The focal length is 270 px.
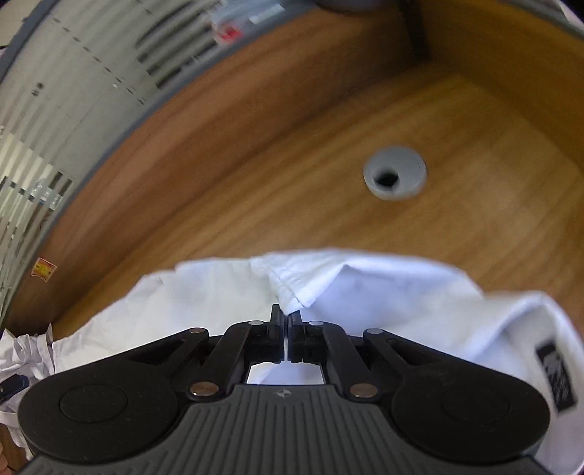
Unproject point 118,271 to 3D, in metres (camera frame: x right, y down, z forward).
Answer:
(-0.281, 0.035, 0.416)

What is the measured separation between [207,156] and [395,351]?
0.335 metres

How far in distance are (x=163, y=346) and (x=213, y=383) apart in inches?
1.08

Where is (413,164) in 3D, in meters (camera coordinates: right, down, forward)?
(0.130, -0.085, 0.240)

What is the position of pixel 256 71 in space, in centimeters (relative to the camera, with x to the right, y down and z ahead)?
(-3.0, -21.1, 27.5)

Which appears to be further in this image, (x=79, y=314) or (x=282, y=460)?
(x=79, y=314)

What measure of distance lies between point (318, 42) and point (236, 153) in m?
0.183

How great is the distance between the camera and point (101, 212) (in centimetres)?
35.1

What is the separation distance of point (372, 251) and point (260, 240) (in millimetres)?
118

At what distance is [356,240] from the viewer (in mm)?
239

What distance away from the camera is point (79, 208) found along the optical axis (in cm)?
33.1

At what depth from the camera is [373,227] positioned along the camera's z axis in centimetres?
23.6

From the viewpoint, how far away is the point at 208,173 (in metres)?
0.362

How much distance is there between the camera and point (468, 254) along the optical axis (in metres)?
0.184

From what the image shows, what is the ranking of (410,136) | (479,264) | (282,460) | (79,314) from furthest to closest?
(79,314)
(410,136)
(479,264)
(282,460)

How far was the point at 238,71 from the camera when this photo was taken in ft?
0.885

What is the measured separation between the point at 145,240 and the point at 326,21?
0.408 metres

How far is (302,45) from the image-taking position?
262 mm

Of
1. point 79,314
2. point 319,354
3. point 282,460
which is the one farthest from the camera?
point 79,314

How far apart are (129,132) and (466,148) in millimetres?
386

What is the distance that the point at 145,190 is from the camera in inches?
13.84

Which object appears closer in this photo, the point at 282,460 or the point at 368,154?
the point at 282,460
